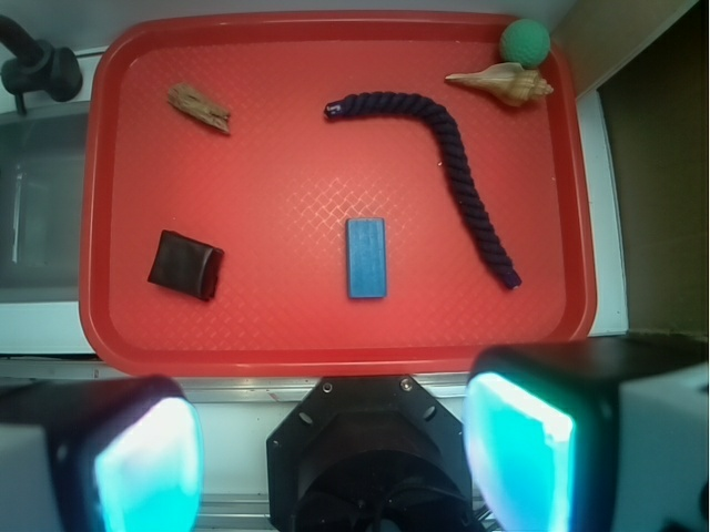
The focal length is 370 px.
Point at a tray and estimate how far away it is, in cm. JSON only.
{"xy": [333, 333], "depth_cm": 28.8}
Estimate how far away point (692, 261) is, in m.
0.235
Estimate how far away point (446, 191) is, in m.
0.298
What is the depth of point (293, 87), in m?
0.304
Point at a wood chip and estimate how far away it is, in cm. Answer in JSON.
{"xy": [200, 108], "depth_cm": 28.7}
